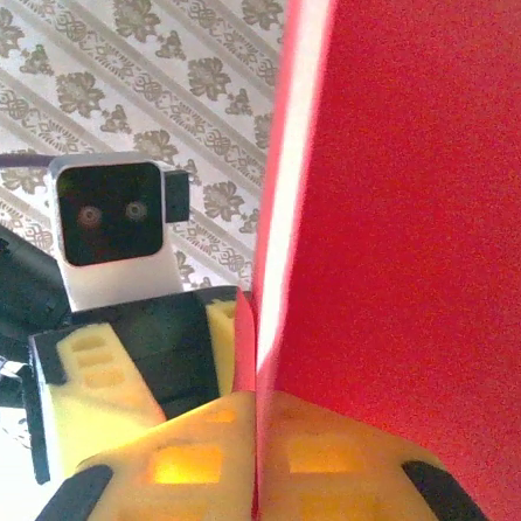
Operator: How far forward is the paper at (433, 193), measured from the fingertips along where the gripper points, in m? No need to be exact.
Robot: 0.07 m
